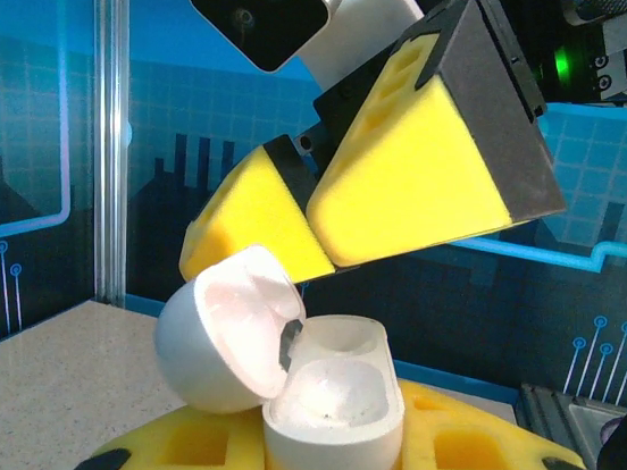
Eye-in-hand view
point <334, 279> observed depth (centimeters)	71.3
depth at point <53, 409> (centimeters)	49.7
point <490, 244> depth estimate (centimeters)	63.3
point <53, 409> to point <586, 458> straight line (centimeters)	62.5
